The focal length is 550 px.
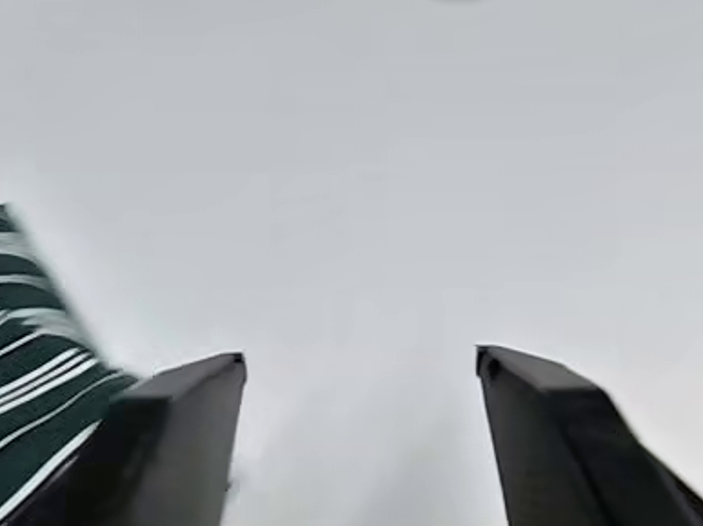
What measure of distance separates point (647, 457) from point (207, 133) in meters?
0.240

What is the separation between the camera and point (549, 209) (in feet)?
0.618

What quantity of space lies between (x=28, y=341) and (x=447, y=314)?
0.155 meters

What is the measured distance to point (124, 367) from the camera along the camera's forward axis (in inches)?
7.74

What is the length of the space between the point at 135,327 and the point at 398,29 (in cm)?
17.5

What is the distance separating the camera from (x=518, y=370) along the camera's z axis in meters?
0.084

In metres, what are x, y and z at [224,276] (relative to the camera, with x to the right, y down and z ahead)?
(-0.048, 0.006, 0.213)

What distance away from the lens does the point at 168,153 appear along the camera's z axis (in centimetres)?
26.3

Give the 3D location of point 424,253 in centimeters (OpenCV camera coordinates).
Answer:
(2.6, -0.3, 19.4)

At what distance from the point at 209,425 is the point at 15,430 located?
13.8cm

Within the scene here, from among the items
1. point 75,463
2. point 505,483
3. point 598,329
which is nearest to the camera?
point 75,463

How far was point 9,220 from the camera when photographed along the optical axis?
26.0cm

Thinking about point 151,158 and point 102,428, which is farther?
point 151,158

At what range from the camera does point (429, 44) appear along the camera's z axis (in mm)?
250

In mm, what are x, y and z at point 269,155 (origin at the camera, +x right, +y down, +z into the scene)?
(-35, -46, 244)

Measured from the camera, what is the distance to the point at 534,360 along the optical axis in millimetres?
89

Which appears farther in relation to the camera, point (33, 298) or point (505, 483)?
point (33, 298)

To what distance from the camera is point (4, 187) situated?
278mm

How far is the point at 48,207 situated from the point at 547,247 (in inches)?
8.59

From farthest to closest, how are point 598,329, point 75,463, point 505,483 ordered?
1. point 598,329
2. point 505,483
3. point 75,463

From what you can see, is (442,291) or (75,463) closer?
(75,463)

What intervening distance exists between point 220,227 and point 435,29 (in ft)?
0.429

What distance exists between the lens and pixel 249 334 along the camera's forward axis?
0.194m
